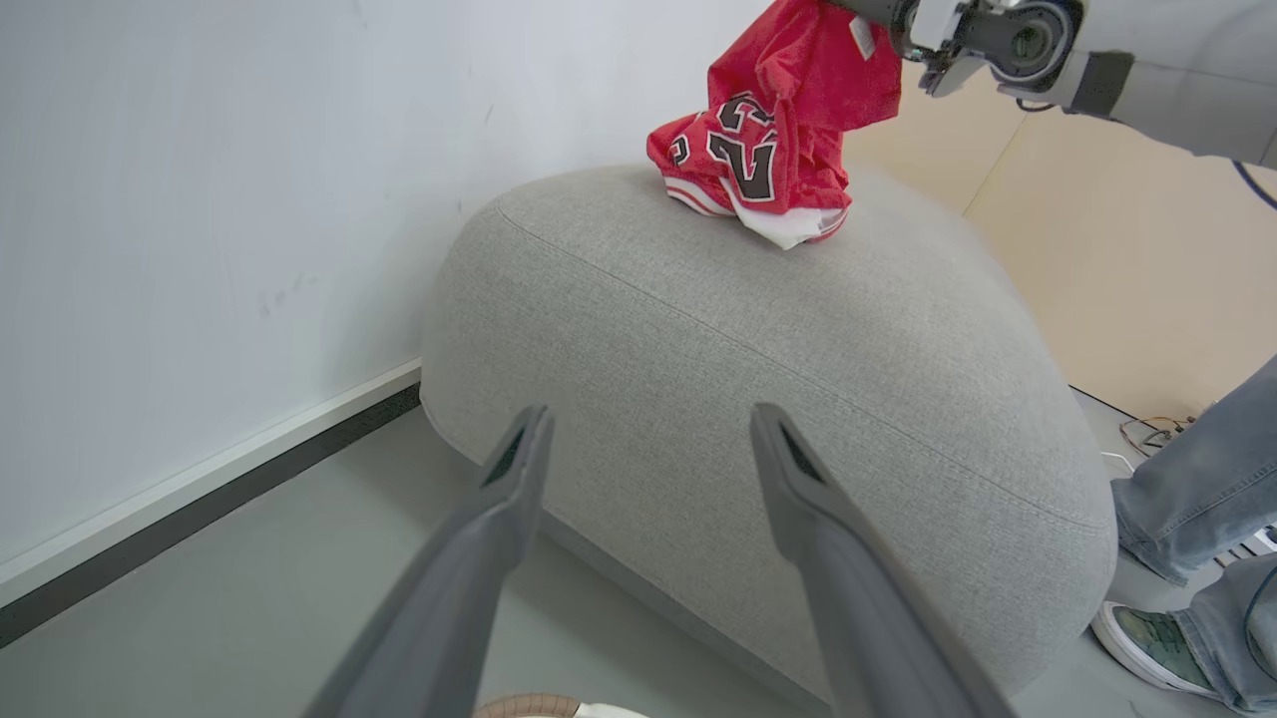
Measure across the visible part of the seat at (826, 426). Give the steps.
True size ≈ 51.2 cm
Opposite edges: (496, 199), (1095, 611)
Size in pixels = sqrt((1095 - 496)^2 + (611 - 199)^2) = 727 px
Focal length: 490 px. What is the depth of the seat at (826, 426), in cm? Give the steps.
Depth = focal length * true size / size in pixels = 490 * 51.2 / 727 = 34.5 cm
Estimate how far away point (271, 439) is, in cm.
45.5
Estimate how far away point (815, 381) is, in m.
0.318
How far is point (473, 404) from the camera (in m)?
0.422
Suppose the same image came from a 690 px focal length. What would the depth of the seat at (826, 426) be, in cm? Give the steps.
Depth = focal length * true size / size in pixels = 690 * 51.2 / 727 = 48.6 cm
